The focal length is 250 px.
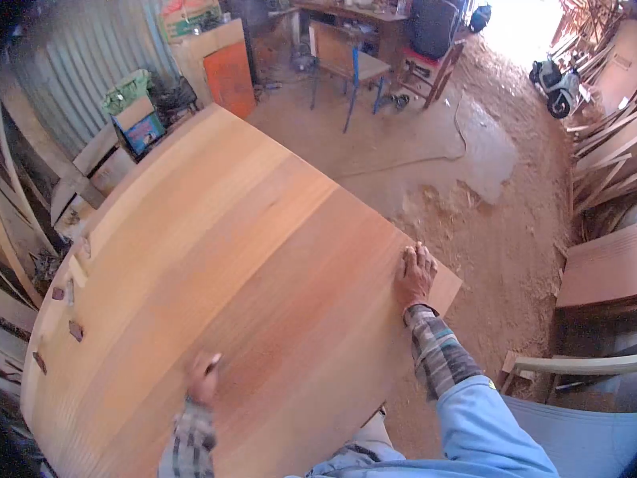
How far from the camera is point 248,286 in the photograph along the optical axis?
564 millimetres

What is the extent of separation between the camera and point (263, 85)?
172.7 centimetres

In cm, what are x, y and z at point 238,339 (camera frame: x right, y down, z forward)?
(-18.6, 23.2, 50.9)

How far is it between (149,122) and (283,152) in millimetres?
1294

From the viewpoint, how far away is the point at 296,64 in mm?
1860

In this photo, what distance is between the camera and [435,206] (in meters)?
1.536

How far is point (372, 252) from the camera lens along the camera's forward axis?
0.603 meters

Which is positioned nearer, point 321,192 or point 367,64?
point 321,192

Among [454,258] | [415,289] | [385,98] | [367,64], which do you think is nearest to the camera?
[415,289]

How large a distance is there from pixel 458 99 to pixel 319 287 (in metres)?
2.703

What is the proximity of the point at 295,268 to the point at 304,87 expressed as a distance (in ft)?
6.076

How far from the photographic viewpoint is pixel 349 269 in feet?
1.934

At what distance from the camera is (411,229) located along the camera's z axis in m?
1.496

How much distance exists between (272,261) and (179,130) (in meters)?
0.638

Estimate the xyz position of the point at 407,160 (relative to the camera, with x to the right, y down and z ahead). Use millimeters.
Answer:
(673, -595, 1696)

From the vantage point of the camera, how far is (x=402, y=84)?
1923 millimetres

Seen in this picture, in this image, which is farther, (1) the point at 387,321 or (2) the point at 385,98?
(2) the point at 385,98

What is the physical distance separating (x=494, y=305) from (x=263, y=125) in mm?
2194

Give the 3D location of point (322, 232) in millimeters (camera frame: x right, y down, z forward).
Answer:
(10, -15, 619)

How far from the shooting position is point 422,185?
1.601 meters

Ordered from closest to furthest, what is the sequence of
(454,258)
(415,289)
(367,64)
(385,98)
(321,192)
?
1. (415,289)
2. (321,192)
3. (454,258)
4. (367,64)
5. (385,98)

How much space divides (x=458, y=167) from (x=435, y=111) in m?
0.731

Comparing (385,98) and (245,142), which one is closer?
(245,142)
